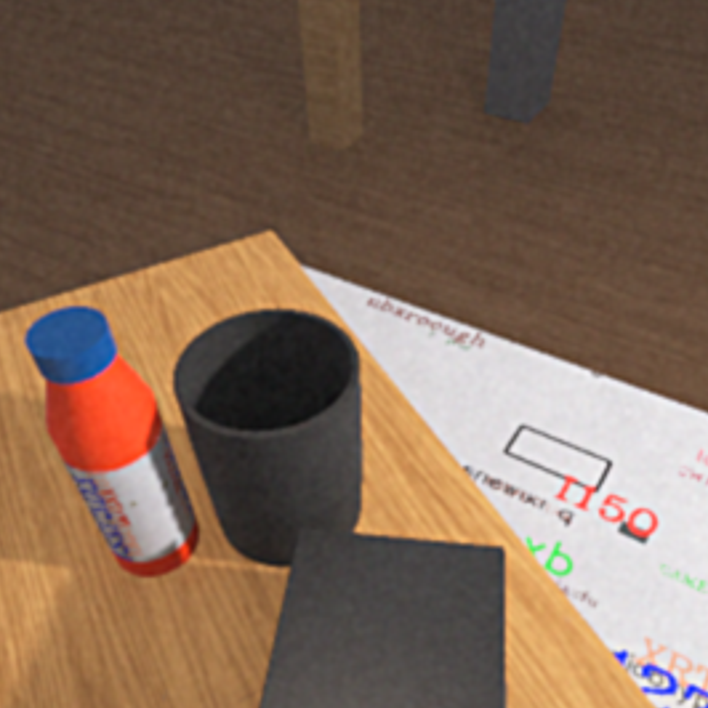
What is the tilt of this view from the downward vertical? 48 degrees
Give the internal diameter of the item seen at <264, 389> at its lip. 7.4 centimetres
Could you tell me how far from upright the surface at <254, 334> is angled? 0 degrees
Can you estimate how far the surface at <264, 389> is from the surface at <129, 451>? 9.3 centimetres
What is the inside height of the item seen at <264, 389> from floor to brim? 9.8 centimetres
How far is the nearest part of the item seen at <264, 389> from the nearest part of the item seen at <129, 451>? 0.8 centimetres
